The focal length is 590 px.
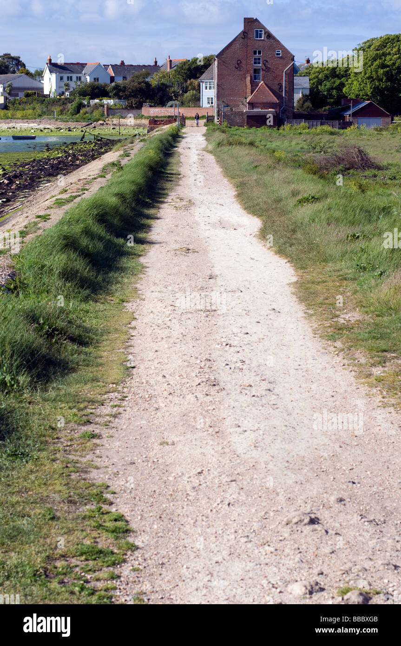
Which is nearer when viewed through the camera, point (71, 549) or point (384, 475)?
point (71, 549)

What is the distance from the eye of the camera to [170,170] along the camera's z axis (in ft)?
91.0

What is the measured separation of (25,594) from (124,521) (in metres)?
0.88

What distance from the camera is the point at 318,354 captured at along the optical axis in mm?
7074

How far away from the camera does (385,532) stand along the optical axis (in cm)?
392

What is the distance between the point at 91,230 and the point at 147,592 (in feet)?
31.5

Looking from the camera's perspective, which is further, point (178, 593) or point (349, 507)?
point (349, 507)

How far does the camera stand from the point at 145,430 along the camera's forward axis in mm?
5359

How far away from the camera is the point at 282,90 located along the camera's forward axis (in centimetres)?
6494

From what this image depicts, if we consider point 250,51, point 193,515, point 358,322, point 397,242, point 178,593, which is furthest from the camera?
point 250,51

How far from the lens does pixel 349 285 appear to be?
9.38 meters

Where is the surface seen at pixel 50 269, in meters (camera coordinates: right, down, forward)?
(-2.32, -0.83, 9.19)

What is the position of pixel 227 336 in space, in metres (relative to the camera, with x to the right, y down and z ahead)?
(0.36, 0.17, 7.71)

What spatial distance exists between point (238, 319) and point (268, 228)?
20.9 feet

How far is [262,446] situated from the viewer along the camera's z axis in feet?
16.5

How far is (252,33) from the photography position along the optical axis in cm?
6384

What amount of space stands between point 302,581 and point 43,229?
443 inches

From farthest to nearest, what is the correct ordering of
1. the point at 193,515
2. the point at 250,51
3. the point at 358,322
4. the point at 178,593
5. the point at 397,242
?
the point at 250,51
the point at 397,242
the point at 358,322
the point at 193,515
the point at 178,593

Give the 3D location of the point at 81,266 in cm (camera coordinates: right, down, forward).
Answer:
(-197, -93, 977)

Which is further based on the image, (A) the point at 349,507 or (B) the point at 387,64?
(B) the point at 387,64

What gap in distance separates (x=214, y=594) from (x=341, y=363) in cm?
385

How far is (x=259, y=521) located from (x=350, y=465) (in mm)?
1095

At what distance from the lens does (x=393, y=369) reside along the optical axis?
638 centimetres
